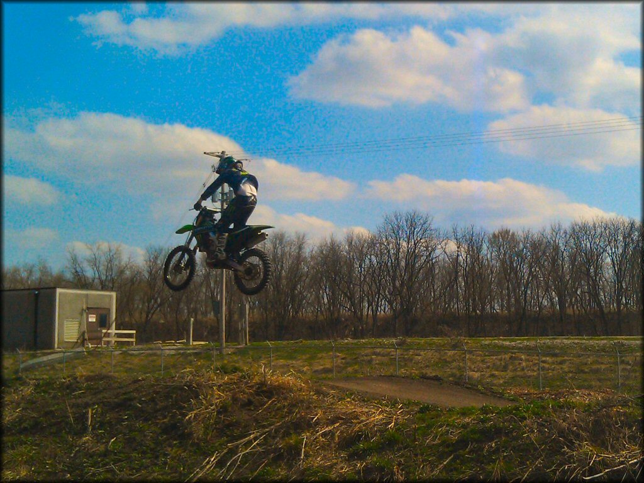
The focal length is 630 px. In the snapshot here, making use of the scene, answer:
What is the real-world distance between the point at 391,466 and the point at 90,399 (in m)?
11.3

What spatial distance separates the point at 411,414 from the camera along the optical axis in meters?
17.8

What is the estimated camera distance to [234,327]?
185ft

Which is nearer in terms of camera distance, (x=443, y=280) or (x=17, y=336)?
(x=17, y=336)

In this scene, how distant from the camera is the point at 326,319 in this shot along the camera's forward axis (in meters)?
55.8

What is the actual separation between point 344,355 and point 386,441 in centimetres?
1278

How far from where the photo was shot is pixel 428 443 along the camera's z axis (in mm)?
15867

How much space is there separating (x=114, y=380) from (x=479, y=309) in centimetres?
4318

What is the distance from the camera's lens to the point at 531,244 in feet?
189

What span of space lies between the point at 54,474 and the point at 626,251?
140ft

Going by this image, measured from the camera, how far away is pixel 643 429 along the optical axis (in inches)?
583

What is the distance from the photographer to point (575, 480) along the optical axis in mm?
13539

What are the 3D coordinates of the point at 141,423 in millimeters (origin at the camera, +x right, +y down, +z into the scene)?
(-5485, 5543, 19250)

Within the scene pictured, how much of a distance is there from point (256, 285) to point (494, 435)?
7014 millimetres

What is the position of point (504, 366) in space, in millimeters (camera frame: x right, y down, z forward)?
(7167, 4939, 24891)

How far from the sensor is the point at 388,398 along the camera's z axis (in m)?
19.4

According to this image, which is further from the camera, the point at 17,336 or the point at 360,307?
the point at 360,307

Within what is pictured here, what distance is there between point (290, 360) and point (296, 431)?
430 inches

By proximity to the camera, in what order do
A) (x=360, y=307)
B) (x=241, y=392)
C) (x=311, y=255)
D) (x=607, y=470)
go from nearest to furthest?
(x=607, y=470) → (x=241, y=392) → (x=311, y=255) → (x=360, y=307)

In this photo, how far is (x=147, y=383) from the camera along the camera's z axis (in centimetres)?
2189

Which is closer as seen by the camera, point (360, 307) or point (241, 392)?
point (241, 392)

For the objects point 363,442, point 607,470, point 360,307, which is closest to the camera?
point 607,470

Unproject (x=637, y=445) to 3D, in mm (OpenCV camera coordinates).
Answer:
(7143, 4622, 14320)
